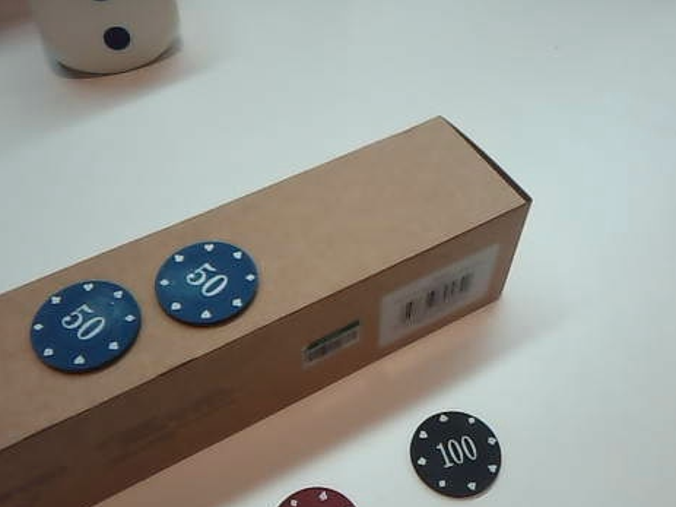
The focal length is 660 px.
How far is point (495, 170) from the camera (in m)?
0.28
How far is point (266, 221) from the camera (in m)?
0.27
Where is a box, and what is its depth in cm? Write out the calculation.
Pixel: (387, 241)
Edge pixels: (118, 247), (217, 440)
Span in pixels = sqrt((217 - 118)^2 + (440 - 247)^2) = 217 px
Real span ≈ 9.0 cm
Distance from the camera = focal length * real span / span in pixels = 660 * 9.0 / 217 = 27.4 cm
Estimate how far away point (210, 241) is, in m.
0.26
